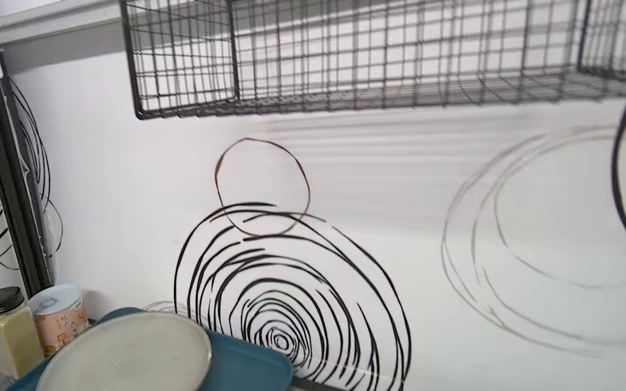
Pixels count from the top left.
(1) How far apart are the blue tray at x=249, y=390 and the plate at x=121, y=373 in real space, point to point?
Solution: The distance is about 16.0 centimetres.
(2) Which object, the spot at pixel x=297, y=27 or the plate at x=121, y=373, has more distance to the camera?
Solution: The plate at x=121, y=373 is farther.
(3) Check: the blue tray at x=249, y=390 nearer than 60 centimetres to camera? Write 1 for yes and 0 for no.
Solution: 1
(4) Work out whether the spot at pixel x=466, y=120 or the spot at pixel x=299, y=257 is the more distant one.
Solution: That would be the spot at pixel x=299, y=257.
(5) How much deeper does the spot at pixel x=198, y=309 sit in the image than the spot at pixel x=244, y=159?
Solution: Looks like 7.2 centimetres.
